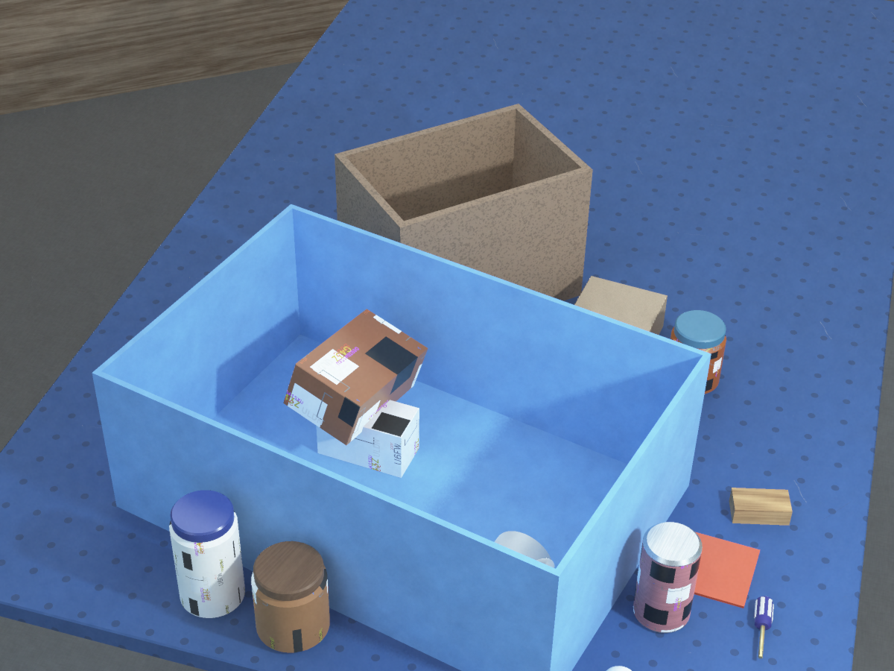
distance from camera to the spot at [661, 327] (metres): 2.10
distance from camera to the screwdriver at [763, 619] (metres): 1.67
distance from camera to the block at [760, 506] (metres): 1.80
